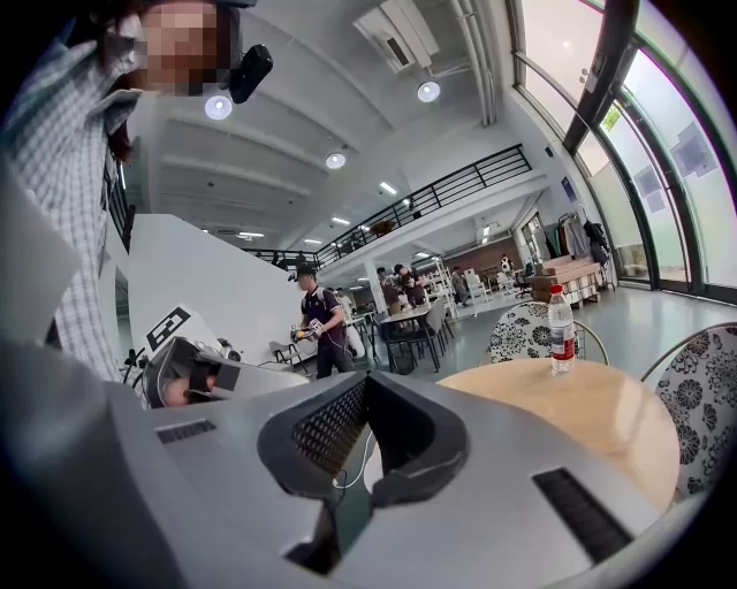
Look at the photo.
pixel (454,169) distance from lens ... 11.9 ft
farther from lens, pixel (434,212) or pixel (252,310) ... Pixel (434,212)
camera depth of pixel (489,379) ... 1.3 ft
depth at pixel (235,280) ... 8.9 ft
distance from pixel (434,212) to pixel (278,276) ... 13.0 ft
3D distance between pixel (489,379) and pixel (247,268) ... 12.6 ft
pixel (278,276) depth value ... 11.9 ft
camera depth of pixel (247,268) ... 9.9 ft
